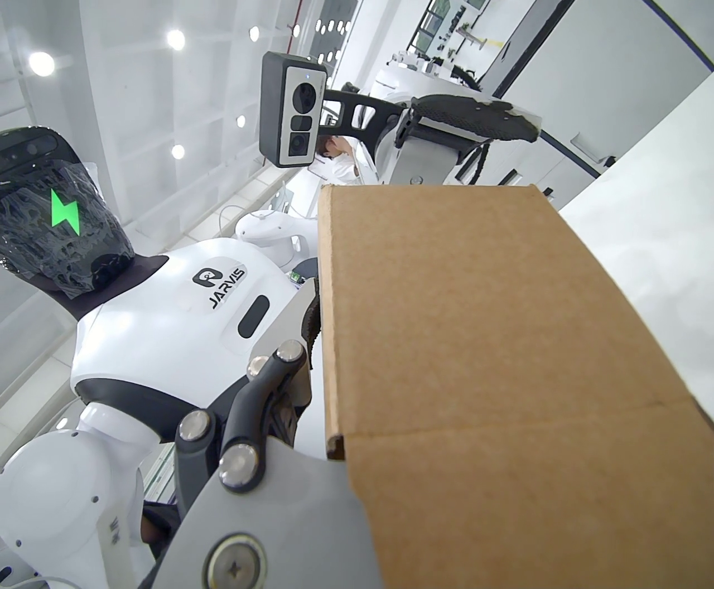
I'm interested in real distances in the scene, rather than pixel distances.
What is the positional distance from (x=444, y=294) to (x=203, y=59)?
5995mm

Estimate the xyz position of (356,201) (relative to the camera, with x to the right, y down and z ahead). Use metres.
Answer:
(0.002, -0.029, 0.095)

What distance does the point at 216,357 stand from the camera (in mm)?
305

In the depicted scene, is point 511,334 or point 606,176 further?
point 606,176

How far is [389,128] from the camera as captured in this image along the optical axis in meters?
0.228

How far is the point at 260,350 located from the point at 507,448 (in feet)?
0.249

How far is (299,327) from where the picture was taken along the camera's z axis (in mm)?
100

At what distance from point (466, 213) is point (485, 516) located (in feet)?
0.273

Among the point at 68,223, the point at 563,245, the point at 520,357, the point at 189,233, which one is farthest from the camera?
the point at 189,233

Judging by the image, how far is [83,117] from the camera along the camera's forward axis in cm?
305.7

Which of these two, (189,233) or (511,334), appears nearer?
(511,334)

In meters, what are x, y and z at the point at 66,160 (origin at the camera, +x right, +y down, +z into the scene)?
(-0.381, -0.164, 0.333)

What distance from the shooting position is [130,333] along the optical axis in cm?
30.2

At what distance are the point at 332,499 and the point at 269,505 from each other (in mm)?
13

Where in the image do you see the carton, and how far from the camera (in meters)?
(473, 363), 0.061 meters

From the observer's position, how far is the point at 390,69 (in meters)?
0.279

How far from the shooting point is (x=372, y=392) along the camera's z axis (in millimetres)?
58

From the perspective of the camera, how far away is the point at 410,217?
0.298 ft
